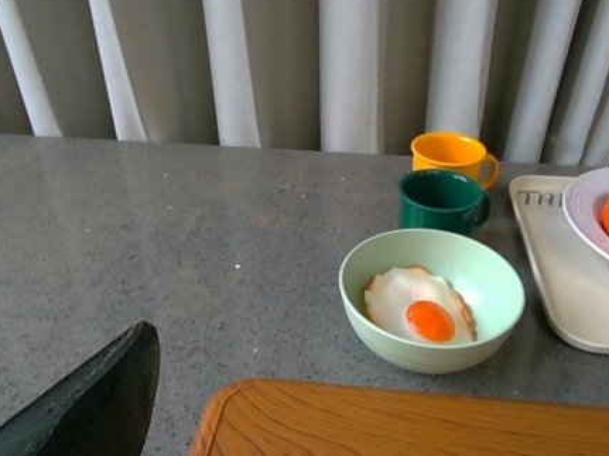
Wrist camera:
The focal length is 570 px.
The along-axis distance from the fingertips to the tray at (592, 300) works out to 30 cm.
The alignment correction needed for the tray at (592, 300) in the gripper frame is 21 cm to the right and 22 cm down.
